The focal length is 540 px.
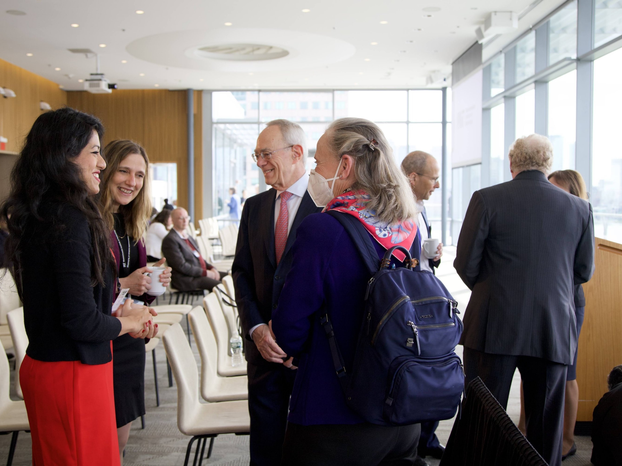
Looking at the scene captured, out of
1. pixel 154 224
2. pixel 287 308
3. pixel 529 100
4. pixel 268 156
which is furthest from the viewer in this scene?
pixel 529 100

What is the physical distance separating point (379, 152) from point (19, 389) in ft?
7.79

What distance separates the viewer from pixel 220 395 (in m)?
2.92

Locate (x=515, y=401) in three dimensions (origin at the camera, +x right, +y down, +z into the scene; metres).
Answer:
(1.59, 1.31, 4.20)

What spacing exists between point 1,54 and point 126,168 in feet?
40.6

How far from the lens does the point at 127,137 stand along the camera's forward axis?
53.9ft

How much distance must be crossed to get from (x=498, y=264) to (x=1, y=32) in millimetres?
11129

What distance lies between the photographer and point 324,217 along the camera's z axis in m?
1.46

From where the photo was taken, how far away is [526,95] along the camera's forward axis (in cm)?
1049

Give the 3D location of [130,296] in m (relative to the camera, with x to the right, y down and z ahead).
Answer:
(-0.80, 0.28, 2.35)

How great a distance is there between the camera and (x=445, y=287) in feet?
4.46

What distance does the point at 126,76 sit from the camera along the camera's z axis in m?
14.4

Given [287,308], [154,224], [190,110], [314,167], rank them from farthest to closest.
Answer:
[190,110] > [154,224] > [314,167] > [287,308]

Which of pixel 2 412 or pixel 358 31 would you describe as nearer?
pixel 2 412

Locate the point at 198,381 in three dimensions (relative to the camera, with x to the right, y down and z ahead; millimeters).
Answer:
(-741, 979, 3503)

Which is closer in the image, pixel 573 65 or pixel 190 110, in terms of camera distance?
pixel 573 65

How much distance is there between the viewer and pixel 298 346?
1.51 metres

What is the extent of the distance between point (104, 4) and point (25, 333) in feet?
24.0

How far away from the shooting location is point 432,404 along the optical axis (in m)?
1.34

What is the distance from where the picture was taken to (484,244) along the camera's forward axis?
2594 millimetres

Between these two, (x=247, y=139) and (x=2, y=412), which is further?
(x=247, y=139)

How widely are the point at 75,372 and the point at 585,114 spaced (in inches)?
321

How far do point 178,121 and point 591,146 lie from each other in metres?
12.1
